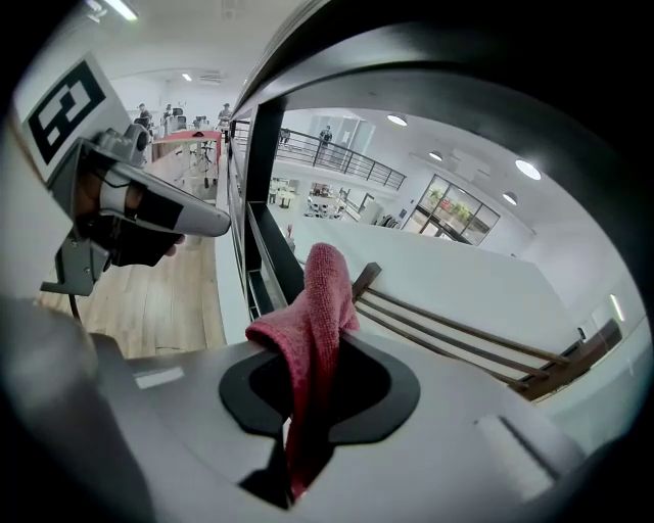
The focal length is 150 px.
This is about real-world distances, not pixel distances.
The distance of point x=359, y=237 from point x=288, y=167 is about 315 centimeters.
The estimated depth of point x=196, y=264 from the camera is 88 centimeters.
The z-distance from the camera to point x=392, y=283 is 156 centimeters.
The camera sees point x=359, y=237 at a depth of 191 centimeters.
